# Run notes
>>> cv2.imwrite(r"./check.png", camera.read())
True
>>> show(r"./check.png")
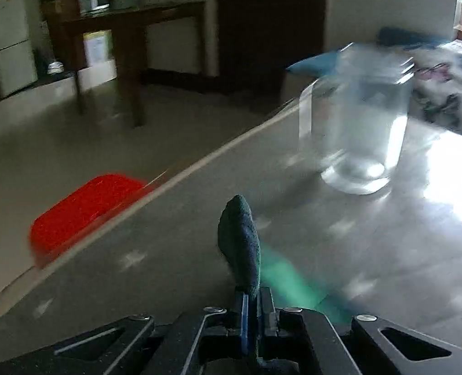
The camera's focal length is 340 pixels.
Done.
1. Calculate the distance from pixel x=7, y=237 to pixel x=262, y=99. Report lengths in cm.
198.6 cm
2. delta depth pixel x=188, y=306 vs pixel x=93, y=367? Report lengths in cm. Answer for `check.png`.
17.1 cm
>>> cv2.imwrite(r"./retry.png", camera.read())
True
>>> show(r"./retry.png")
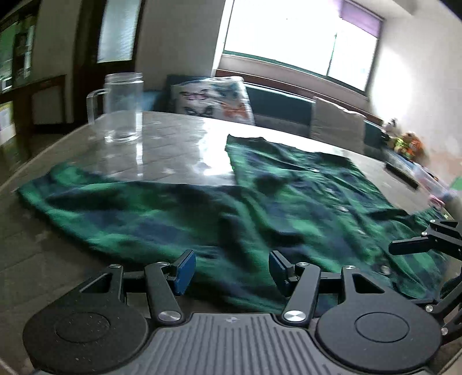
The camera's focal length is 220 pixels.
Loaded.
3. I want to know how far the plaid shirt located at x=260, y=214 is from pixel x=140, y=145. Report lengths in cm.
28.4 cm
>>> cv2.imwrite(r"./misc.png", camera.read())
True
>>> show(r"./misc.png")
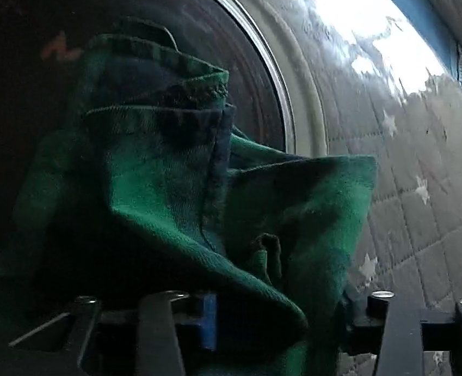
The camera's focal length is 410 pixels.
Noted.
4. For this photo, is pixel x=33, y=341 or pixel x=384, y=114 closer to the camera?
pixel x=33, y=341
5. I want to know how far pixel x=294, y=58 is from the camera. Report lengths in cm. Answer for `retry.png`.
216.6 cm
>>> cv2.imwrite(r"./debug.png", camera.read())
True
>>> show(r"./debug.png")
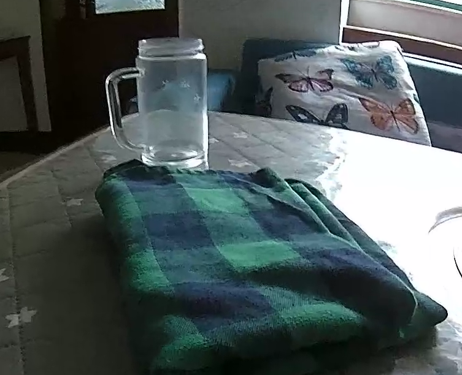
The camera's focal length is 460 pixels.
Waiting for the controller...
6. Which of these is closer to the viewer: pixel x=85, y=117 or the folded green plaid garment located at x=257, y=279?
the folded green plaid garment located at x=257, y=279
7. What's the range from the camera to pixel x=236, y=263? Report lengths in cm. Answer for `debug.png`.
26.4 cm
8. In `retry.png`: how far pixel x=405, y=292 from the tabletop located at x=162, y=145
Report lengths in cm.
48.0 cm
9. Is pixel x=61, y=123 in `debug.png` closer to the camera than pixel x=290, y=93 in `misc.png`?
nope
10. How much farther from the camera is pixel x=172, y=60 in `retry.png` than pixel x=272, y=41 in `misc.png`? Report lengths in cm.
131.9 cm
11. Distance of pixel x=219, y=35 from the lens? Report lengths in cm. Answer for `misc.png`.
27.8 cm
